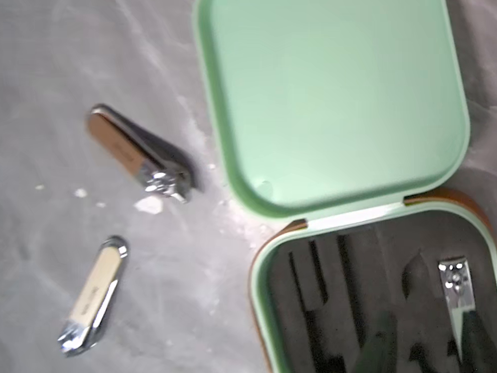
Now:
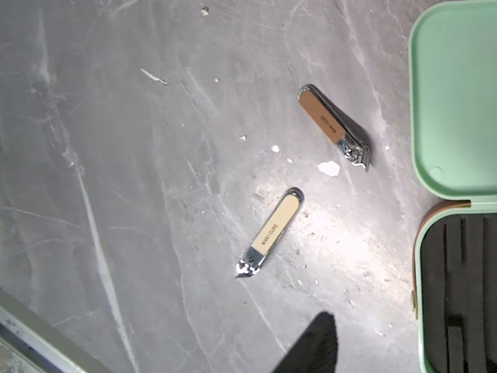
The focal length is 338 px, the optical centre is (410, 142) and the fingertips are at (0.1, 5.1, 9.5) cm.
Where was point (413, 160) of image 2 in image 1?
[229, 180]
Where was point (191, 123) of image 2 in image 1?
out of view
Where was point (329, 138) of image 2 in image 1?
[128, 170]
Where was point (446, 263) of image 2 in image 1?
[302, 300]
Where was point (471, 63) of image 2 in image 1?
[286, 36]
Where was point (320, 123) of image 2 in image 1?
[115, 153]
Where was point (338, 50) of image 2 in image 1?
[123, 53]
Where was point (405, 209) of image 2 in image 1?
[251, 237]
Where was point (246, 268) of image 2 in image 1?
[66, 347]
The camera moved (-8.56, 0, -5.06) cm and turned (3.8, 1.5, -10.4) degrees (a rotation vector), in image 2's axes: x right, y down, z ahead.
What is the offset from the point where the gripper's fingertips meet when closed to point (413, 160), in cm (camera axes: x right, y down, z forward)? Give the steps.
Match in image 1: (229, 180)
Lens distortion: small
With the camera's turn undone = (229, 180) rotated by (-3.8, -1.5, 10.4) degrees = (210, 169)
Shift in x = 210 - 413 = -203 px
Pixels from centre = 210 - 410 = -200 px
Depth = (focal length * move right - pixels from centre * move ahead) / shift = (338 * (-8.56) - (-200) * (-5.06)) / (-203) = (-2893.28 - 1012) / (-203) = -3905.28 / (-203) = 19.2 cm
Right of the camera = (x - centre x) * depth / focal length = (413 - 410) * 19.2 / 338 = 0.2 cm
Down from the camera = (y - centre y) * depth / focal length = (160 - 142) * 19.2 / 338 = 1.0 cm
From the fingertips = (right, down, depth) - fingertips = (0.2, 1.0, 19.2) - (0.1, 5.1, 9.5) = (0.1, -4.1, 9.7) cm
Would closing now pinch that exact spot? no
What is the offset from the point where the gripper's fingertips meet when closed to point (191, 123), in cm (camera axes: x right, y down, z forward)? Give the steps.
Match in image 1: out of view, so can't triangulate
Depth by eye ~ 21.6 cm
Right of the camera ~ -14.1 cm
Down from the camera ~ -1.1 cm
From the fingertips = (right, down, depth) - fingertips = (-14.1, -1.1, 21.6) - (0.1, 5.1, 9.5) = (-14.2, -6.2, 12.1) cm
Would closing now pinch that exact spot? no
